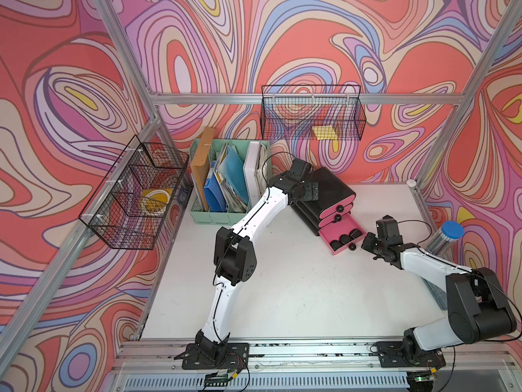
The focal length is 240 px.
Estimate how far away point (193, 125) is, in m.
1.007
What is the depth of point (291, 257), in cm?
96.7
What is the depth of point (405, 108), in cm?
96.4
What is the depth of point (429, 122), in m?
1.005
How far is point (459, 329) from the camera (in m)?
0.468
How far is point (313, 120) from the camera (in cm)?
101.0
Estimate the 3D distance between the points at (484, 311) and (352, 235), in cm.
56.4
